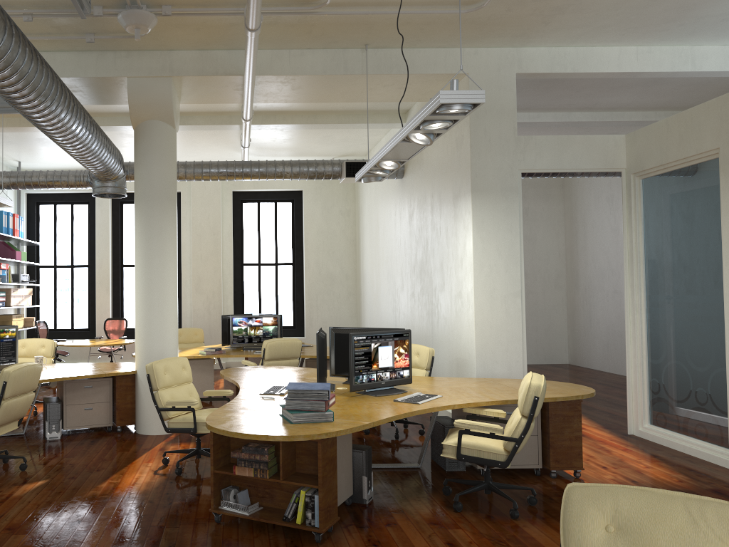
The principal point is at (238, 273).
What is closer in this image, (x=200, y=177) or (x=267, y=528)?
(x=267, y=528)

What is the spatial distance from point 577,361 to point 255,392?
35.2 ft

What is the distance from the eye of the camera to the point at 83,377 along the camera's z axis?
23.4ft

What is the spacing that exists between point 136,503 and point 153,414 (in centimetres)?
242

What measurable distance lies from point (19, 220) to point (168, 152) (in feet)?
20.8

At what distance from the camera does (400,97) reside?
26.7 feet

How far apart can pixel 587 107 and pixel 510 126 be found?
3.42 metres

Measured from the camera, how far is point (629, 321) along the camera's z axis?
7.18 m

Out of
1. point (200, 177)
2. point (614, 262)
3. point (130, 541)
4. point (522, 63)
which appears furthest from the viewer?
point (614, 262)

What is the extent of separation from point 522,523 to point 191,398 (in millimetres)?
3081

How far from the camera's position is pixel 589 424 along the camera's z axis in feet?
25.2

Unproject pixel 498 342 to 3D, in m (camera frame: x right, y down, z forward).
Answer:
(2.95, 0.78, 7.15)

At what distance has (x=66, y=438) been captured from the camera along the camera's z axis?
7.27 metres

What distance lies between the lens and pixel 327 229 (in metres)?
14.1

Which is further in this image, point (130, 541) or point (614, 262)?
point (614, 262)

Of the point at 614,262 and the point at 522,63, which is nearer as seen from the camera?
the point at 522,63

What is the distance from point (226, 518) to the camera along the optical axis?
15.1 ft

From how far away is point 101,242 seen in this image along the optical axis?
14.1 metres

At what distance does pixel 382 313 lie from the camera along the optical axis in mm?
11622

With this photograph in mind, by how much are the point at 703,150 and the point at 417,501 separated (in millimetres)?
4379

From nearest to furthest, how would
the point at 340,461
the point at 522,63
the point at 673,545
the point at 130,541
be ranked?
the point at 673,545, the point at 130,541, the point at 340,461, the point at 522,63

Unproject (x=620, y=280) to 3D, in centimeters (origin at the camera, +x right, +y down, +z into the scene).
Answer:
(733, 13, 1212)

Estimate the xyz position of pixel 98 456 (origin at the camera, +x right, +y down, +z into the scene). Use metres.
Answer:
(-1.43, 1.87, 6.45)
